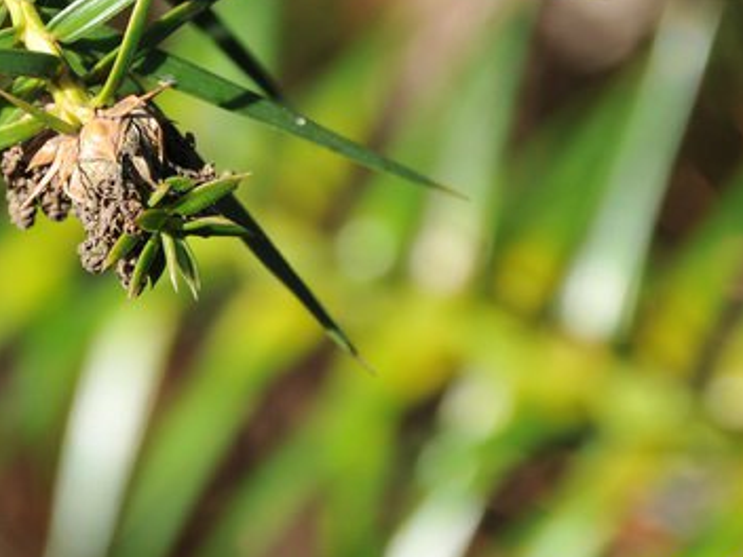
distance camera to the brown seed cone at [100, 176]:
14 cm
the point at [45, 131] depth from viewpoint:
15 cm
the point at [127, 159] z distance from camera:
14 cm
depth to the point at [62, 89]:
15 cm
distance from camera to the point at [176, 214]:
14 cm
